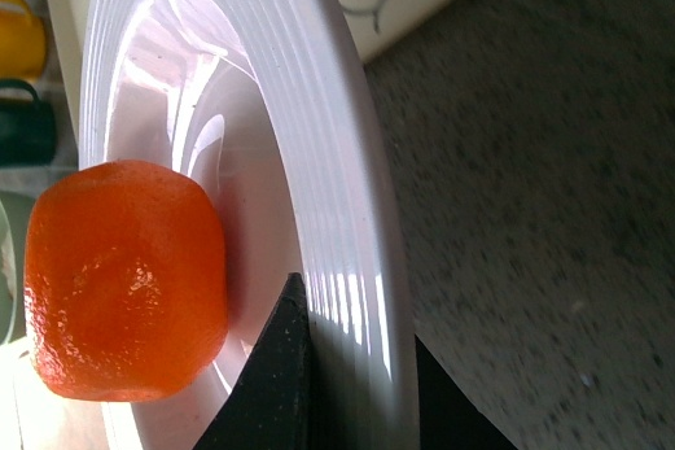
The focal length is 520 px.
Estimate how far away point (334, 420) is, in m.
0.073
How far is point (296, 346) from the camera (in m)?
0.076
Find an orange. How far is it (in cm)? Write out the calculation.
Position in the image: (127, 276)
Opposite edges: (125, 161), (125, 400)
Size in the image = 400 - 161 = 239 px
Real size: about 6.6 cm
Distance from the camera = focal length * real size / size in the image = 520 * 6.6 / 239 = 14.4 cm
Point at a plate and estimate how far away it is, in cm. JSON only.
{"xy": [222, 69], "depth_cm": 15.2}
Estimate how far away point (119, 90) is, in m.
0.185
